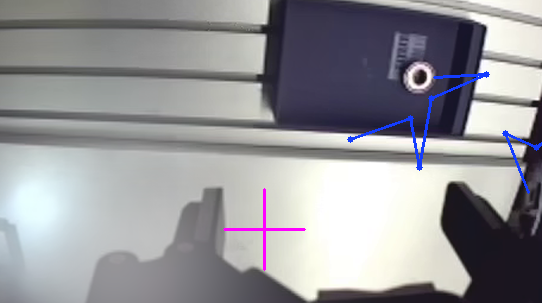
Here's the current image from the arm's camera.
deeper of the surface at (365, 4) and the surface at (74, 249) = surface at (74, 249)
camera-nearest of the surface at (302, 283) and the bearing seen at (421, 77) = bearing seen at (421, 77)
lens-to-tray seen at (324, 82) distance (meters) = 0.46
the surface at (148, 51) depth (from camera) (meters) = 0.43
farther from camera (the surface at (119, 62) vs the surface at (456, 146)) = surface at (456, 146)
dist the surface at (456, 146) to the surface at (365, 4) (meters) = 0.21
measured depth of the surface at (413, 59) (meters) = 0.45
